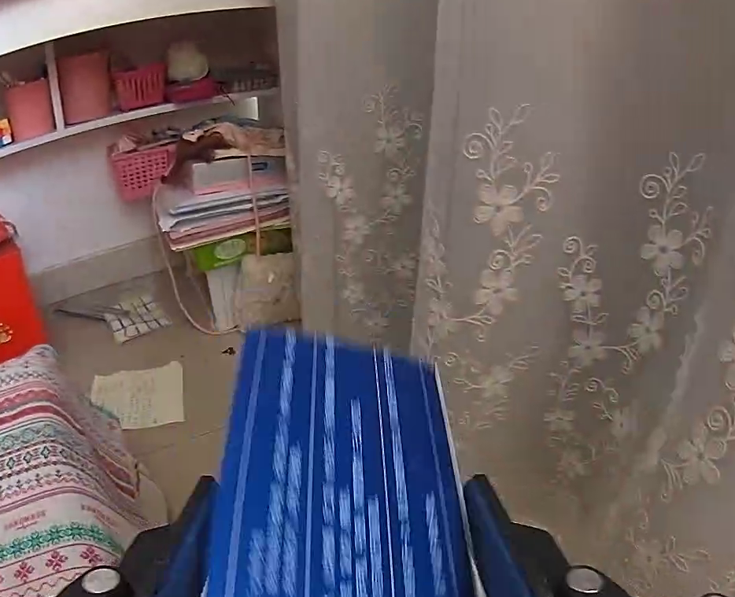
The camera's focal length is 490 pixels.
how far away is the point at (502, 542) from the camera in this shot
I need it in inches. It's about 3.4 in away.
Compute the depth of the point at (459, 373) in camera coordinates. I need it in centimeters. Its depth is about 44.2 cm.
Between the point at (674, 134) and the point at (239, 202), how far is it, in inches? About 27.7 in apart.
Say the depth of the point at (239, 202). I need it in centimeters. Its depth is about 83.1 cm.
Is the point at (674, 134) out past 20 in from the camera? No
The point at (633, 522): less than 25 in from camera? Yes
